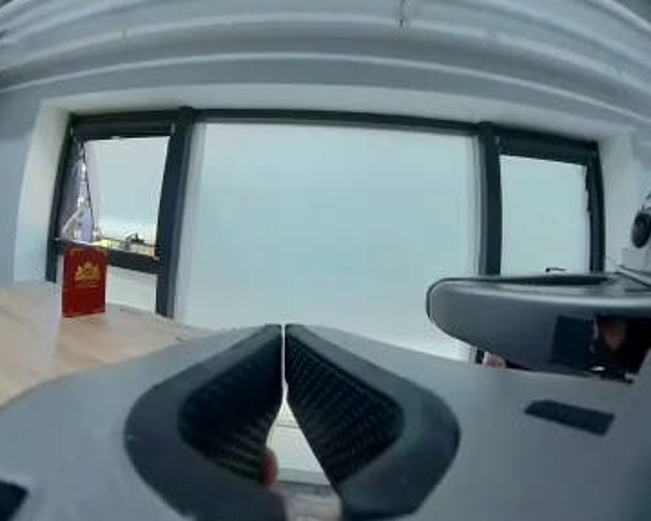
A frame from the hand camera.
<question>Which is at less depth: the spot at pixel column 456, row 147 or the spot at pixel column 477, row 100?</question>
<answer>The spot at pixel column 477, row 100.</answer>
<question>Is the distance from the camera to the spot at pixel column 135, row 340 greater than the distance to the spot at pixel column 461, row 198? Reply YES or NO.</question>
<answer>NO.</answer>
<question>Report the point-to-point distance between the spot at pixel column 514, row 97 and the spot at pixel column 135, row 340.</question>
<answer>Approx. 184 cm.</answer>
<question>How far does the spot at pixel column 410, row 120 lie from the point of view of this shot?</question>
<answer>Approx. 131 cm.</answer>
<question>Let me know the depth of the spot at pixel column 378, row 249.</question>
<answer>Approx. 141 cm.</answer>
